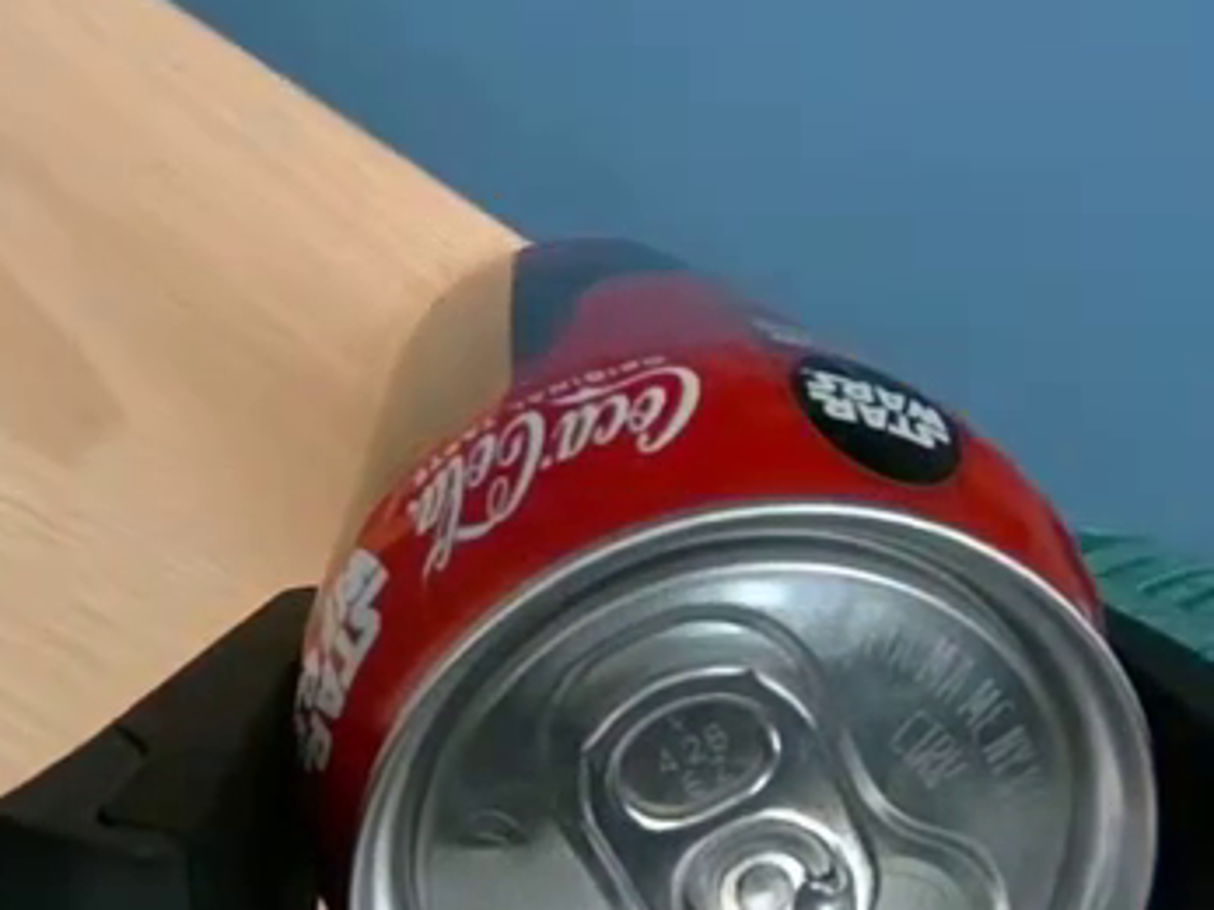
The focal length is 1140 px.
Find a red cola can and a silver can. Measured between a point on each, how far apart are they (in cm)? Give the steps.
Red cola can: pixel (722, 726), depth ≈ 7.6 cm
Silver can: pixel (753, 855), depth ≈ 7.8 cm
Gap in the image plane ≈ 1.0 cm
Depth gap = 7.8 - 7.6 = 0.2 cm
Total distance = √(gap in the image plane² + depth gap²) = √(1.0² + 0.2²) = 1.0 cm
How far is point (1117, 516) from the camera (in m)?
0.26
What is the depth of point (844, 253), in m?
0.24
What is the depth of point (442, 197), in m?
0.18
